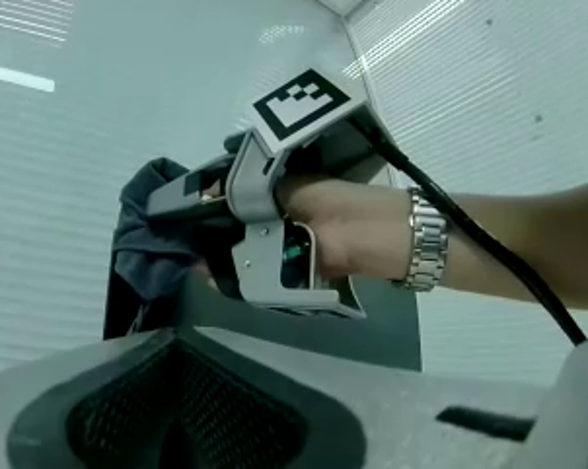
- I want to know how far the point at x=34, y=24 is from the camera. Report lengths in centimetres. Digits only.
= 32.8
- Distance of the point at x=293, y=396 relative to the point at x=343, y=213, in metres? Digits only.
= 0.121
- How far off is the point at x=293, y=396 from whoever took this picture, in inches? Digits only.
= 3.0
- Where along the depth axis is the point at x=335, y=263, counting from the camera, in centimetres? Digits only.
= 18.3
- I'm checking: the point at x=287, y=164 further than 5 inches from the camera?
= yes
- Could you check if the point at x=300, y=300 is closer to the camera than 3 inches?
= no
